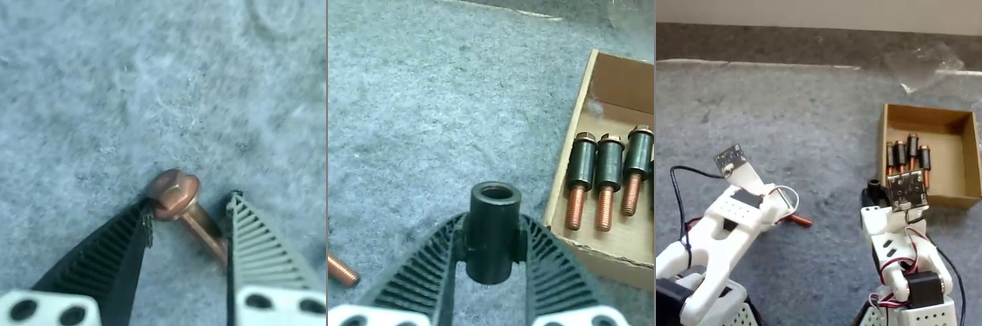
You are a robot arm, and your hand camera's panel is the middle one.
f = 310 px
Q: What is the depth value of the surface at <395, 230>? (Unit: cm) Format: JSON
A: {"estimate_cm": 20.7}
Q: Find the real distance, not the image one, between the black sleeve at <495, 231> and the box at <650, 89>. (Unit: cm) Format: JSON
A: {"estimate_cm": 19.5}
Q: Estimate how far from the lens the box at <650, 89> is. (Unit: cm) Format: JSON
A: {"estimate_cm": 23.8}
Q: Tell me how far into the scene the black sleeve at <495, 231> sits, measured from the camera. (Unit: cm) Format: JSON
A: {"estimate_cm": 11.5}
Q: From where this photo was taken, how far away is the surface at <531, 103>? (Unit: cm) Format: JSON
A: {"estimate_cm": 26.7}
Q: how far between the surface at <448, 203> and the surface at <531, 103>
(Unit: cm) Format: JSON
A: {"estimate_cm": 11.5}
